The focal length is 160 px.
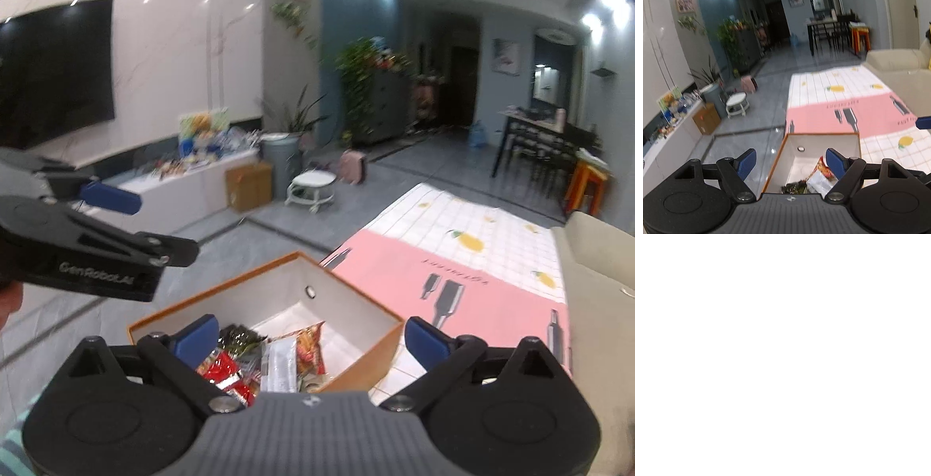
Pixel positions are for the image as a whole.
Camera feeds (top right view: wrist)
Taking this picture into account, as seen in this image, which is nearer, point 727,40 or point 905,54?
point 905,54

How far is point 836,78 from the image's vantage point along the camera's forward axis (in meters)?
0.942

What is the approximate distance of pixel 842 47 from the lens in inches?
135.29

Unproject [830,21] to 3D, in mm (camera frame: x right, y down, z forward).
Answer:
(916, -2069, 2793)

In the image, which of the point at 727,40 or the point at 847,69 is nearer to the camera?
the point at 847,69

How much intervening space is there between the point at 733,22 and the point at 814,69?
6.170 ft

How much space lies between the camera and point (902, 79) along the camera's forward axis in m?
0.752

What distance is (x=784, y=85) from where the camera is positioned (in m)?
2.085

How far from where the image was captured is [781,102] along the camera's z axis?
1.696m

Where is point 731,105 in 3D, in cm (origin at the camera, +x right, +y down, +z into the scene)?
(-59.8, -11.7, 159.1)

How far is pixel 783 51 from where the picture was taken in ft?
14.096

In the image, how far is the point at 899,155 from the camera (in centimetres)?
39.2

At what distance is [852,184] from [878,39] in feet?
9.701

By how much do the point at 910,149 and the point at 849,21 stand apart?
317.1 cm

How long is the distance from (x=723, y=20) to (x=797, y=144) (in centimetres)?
321.8

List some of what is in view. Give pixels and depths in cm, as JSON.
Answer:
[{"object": "box", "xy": [786, 158], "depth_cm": 44.3}]

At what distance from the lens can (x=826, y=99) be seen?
0.770 metres

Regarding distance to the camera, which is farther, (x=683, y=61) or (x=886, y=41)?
(x=886, y=41)
